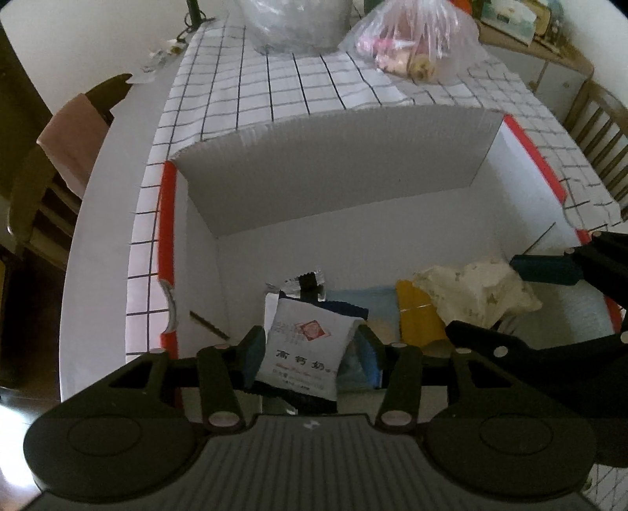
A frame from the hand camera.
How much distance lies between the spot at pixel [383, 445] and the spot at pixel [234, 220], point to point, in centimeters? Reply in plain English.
Around 22.8 cm.
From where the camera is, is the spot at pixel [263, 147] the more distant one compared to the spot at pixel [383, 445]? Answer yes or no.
yes
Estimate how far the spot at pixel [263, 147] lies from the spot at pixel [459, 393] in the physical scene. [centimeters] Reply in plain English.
roughly 18.5 cm
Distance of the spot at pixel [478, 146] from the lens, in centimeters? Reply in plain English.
Roughly 22.2 cm.
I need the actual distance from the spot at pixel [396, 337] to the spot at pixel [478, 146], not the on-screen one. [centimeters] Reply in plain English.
Looks like 18.5 cm.
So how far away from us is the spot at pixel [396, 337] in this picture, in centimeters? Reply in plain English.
Depth: 21.6 cm.
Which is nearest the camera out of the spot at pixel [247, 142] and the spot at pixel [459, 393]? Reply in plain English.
Looks like the spot at pixel [459, 393].
